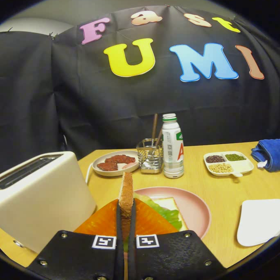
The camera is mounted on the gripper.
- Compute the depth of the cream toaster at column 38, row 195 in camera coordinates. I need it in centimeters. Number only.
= 13
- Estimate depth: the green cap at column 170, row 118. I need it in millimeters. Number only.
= 349
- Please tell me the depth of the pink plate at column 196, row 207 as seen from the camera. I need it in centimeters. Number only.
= 22
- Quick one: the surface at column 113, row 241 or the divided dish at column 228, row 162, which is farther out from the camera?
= divided dish at column 228, row 162
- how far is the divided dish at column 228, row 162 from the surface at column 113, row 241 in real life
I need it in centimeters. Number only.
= 44
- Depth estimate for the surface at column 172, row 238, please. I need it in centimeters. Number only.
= 6
